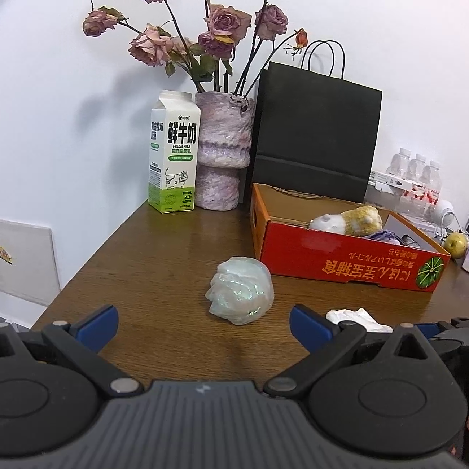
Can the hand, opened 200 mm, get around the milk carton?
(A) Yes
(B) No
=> (A)
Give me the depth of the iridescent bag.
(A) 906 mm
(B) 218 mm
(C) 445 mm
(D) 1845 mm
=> (B)
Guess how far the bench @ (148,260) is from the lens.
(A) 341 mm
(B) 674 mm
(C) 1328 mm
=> (A)
